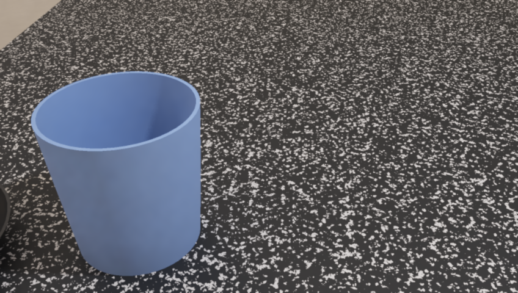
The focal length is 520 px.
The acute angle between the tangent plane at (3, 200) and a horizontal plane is 49°.
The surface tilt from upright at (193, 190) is 4°.
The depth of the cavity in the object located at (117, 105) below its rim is 9 centimeters.
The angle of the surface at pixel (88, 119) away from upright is 4°.
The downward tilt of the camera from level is 33°.
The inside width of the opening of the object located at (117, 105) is 8 centimeters.
